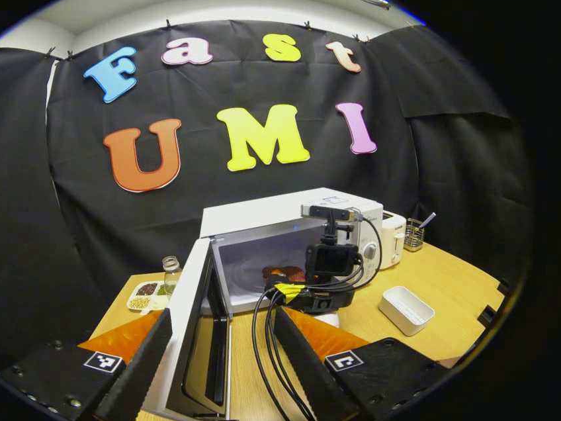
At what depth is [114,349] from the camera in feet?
0.191

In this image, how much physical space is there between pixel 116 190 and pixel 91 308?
580mm

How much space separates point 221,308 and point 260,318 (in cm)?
10.8

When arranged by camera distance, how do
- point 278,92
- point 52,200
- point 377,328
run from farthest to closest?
point 278,92, point 52,200, point 377,328

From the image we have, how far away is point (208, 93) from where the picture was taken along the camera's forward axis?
0.683 meters

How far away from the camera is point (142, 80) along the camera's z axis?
0.555 m

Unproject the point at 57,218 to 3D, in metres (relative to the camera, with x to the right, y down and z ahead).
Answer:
(-0.788, 0.018, 0.442)

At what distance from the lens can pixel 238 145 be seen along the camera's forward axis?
30.01 inches

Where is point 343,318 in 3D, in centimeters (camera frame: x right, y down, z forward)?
(15.6, 26.4, 40.3)

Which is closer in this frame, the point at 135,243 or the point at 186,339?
the point at 186,339

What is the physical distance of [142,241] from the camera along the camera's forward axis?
0.648 m

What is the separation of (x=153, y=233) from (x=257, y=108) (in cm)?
69.3

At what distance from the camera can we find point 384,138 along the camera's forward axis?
93.5 centimetres

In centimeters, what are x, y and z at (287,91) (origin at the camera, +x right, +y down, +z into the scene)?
(6.7, -59.6, 80.4)

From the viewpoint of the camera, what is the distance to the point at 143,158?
623 millimetres

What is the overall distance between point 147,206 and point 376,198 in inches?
39.70

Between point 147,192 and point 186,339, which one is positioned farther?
point 147,192

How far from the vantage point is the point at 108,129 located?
0.540 meters

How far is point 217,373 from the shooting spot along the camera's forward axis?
23.2 cm

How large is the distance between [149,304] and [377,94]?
1.403 meters

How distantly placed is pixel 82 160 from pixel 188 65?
0.617 metres

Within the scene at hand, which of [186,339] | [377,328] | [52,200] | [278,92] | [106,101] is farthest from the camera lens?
[278,92]

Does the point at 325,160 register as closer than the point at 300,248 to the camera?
No
